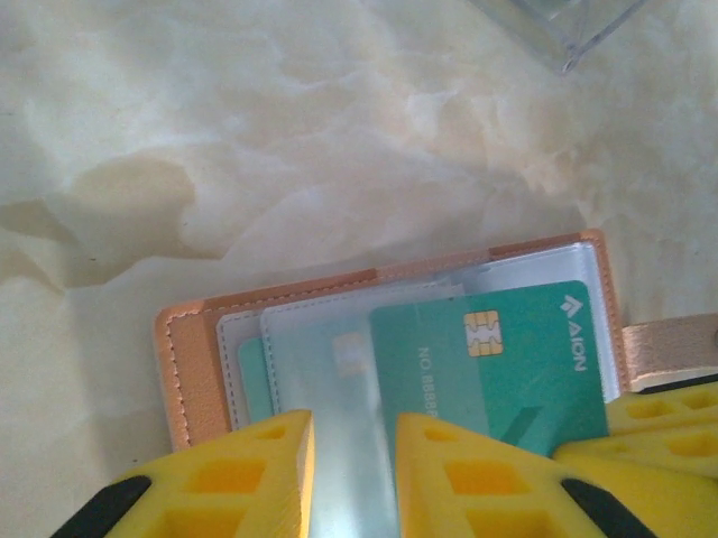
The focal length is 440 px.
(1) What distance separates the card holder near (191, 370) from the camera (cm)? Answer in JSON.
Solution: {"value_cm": 10.2}
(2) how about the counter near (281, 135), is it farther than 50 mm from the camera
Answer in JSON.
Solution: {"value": true}
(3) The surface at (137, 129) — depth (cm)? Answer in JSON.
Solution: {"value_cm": 10.3}
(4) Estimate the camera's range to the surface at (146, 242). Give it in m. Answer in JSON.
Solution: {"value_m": 0.102}
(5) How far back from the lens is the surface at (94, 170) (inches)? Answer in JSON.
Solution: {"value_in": 3.9}
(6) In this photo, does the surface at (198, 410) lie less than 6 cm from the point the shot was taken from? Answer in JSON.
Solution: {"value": false}
